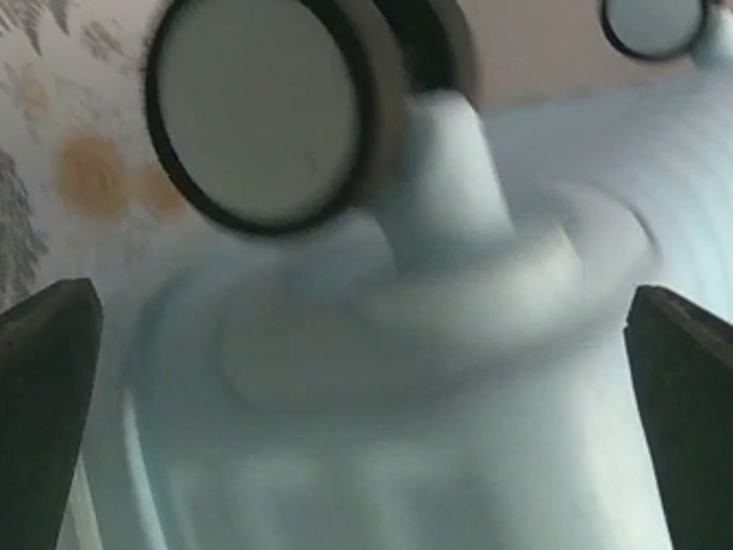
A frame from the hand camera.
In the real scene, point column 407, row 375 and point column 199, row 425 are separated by 5 cm, point to point.
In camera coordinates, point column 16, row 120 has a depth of 36 cm.
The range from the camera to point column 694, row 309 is 13 cm.
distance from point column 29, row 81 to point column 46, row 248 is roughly 7 cm
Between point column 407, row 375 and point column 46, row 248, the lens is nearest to point column 407, row 375.
